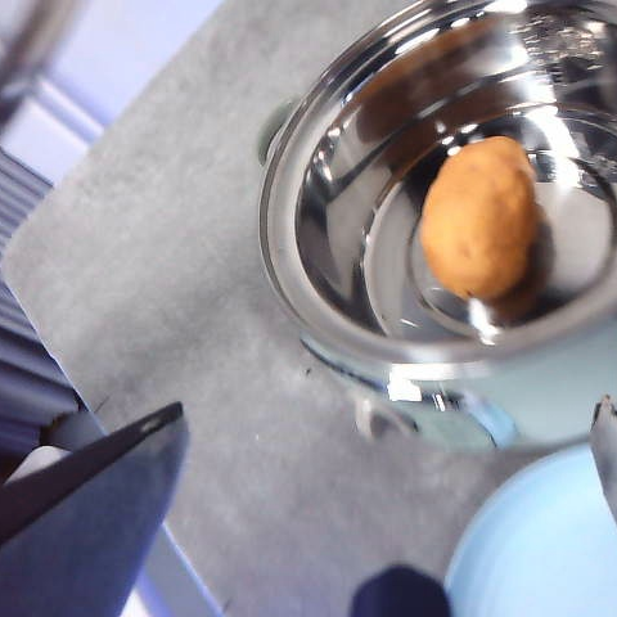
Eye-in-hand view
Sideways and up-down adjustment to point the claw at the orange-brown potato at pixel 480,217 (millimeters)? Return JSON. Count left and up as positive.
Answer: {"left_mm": -47, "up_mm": 6}
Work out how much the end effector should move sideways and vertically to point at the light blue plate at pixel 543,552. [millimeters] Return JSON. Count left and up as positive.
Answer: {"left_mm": -81, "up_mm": -163}
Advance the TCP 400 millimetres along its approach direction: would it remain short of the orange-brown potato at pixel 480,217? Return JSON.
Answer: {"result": false}
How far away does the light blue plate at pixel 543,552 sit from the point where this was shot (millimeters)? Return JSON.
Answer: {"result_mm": 312}
